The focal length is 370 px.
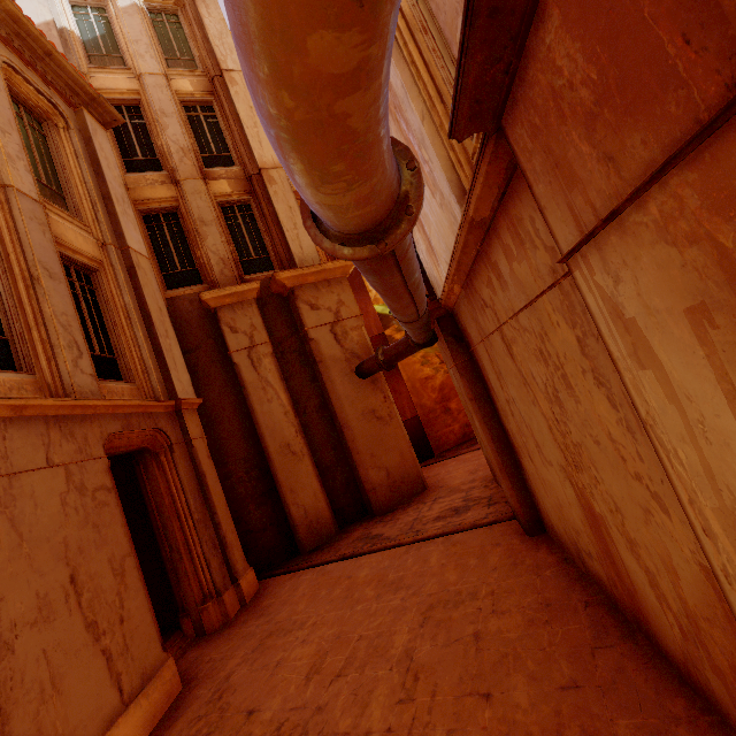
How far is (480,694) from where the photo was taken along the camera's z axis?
3.45 meters

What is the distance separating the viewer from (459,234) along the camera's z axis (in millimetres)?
3445

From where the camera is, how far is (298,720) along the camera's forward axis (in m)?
4.01

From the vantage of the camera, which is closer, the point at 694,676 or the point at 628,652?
the point at 694,676

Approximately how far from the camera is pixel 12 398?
461cm

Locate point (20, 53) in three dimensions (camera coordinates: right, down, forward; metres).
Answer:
(-7.30, -6.60, 7.72)

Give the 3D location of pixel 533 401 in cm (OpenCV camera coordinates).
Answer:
(172, 35, 383)

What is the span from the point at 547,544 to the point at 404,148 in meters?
5.75

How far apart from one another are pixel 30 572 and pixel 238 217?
10.6 m

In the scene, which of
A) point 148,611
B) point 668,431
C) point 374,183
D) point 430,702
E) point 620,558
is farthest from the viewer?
point 148,611

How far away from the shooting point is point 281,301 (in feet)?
37.9

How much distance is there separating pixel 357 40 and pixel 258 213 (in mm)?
12395

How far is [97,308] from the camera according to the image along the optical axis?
779 cm

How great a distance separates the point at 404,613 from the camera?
5.21 meters

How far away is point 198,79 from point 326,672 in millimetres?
16481

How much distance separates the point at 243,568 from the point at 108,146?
11.2m

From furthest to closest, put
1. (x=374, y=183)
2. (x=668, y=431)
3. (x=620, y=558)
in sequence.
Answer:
(x=620, y=558) > (x=374, y=183) > (x=668, y=431)

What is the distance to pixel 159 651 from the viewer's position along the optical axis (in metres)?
5.47

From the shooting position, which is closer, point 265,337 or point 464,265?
point 464,265

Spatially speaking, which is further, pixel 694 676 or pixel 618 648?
pixel 618 648

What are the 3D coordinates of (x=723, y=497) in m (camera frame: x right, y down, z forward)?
(1.25, 0.46, 1.30)

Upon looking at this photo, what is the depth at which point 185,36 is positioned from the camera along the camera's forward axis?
1302cm

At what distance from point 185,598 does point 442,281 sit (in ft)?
25.4
